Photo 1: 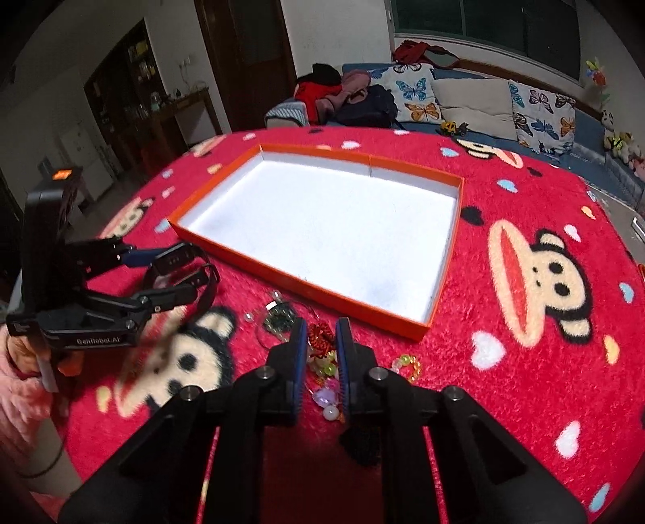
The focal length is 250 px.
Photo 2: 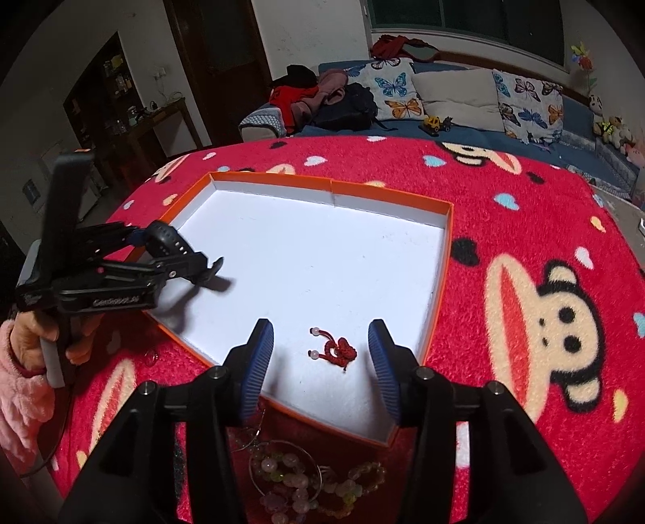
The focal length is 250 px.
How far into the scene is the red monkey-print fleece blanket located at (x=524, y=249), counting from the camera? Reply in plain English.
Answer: Maybe 17.6 cm.
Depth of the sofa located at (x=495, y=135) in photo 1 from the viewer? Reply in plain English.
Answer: It's 112.4 cm away.
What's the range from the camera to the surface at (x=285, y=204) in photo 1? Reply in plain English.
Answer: Close to 28.6 cm.
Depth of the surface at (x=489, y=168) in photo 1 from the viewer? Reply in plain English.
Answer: 29.4 cm or so.
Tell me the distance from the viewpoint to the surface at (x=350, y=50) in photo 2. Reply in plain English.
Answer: Somewhere near 130.5 cm.
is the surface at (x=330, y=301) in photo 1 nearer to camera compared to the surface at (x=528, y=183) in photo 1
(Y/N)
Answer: Y
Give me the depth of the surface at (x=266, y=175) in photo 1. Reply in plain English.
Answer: Around 34.3 cm.
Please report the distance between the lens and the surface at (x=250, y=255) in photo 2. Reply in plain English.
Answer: I'd estimate 22.5 cm.
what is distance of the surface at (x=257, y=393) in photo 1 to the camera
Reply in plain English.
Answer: Around 6.6 cm.
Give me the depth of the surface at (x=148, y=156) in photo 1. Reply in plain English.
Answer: Depth: 206.9 cm.
